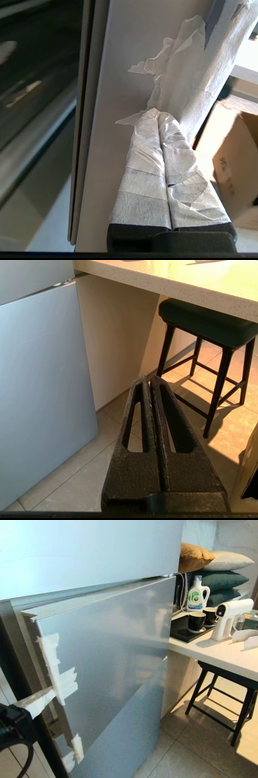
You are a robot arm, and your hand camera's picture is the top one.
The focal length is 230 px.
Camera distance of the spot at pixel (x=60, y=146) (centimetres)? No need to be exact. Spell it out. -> forty-two centimetres
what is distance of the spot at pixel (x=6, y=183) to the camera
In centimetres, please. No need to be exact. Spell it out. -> thirty-three centimetres
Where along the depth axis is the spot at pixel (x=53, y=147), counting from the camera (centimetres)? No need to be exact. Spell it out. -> forty-two centimetres
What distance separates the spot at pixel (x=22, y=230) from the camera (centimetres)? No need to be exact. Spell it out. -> thirty-one centimetres
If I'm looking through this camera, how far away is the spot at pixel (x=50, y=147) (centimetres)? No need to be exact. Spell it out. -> forty-one centimetres
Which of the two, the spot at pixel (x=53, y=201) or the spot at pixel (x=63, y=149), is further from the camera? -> the spot at pixel (x=63, y=149)
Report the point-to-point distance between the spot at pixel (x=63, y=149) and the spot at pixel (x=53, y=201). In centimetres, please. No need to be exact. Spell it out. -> ten centimetres
